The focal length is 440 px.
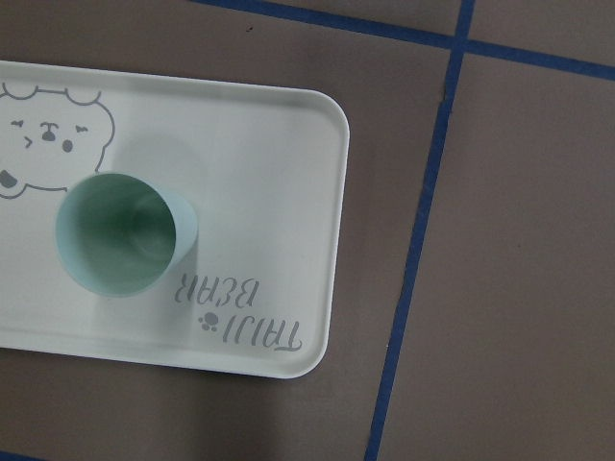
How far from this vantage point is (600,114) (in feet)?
1.119

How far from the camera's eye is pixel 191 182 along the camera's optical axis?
13.72 inches

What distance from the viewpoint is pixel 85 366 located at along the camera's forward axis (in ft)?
1.185

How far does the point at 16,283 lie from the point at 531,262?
1.347 ft

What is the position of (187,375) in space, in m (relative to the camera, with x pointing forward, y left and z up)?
(0.360, 0.098, -0.119)

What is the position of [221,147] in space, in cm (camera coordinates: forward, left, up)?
(34.6, 6.8, 6.4)

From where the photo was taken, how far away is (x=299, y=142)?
0.344m

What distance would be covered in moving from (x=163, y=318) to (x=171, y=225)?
7.6 cm

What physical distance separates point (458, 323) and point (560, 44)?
0.749 feet

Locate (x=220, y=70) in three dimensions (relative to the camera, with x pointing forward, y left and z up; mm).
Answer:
(343, 68, 122)

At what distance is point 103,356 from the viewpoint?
1.162ft

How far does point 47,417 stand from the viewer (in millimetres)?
365

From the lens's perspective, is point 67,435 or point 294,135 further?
point 67,435

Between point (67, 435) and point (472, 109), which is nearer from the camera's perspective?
point (472, 109)

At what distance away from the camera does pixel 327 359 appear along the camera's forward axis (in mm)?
357

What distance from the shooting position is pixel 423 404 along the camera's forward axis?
0.359 metres

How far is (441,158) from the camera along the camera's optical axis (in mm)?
345

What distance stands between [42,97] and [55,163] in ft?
0.170

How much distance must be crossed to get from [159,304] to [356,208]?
0.573ft

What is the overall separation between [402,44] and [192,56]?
161 millimetres

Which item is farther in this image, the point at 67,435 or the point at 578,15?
the point at 67,435
